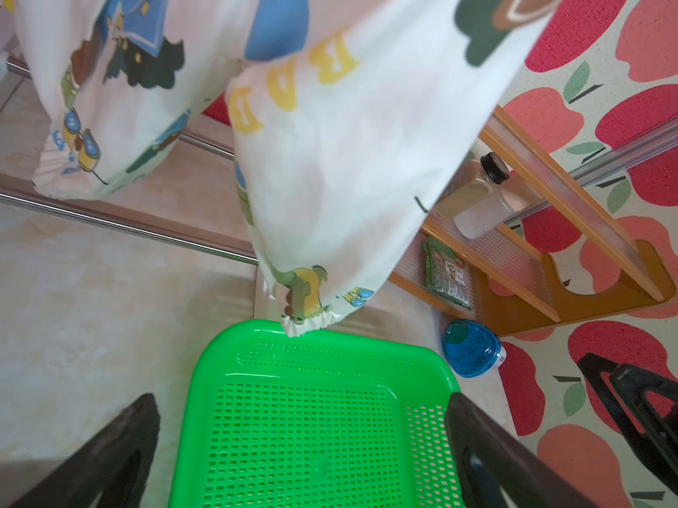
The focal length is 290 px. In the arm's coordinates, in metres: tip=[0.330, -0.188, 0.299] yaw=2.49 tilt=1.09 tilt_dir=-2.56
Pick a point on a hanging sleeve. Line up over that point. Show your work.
Hanging sleeve: pixel (343, 165)
Going straight down, the gripper lands at: (159, 418)
Error right in the image: about -0.007 m (measured parallel to the ground, though from here the point appears right of the landing spot)
Error up in the image: about 0.064 m
Image right, in the arm's axes = (cos(yaw), sin(yaw)) = (cos(2.49), sin(2.49)) = (-0.795, 0.606)
Image up, in the arm's axes = (-sin(yaw), cos(yaw)) = (-0.606, -0.795)
Move = error right * image right + error up * image up = -0.007 * (-0.795, 0.606) + 0.064 * (-0.606, -0.795) = (-0.033, -0.055) m
New position = tip + move = (0.330, -0.188) + (-0.033, -0.055) = (0.297, -0.243) m
Distance to move = sqrt((-0.033)^2 + (-0.055)^2) = 0.064 m
Lined up to begin with (within 0.02 m)? 0.064 >= 0.02, so no
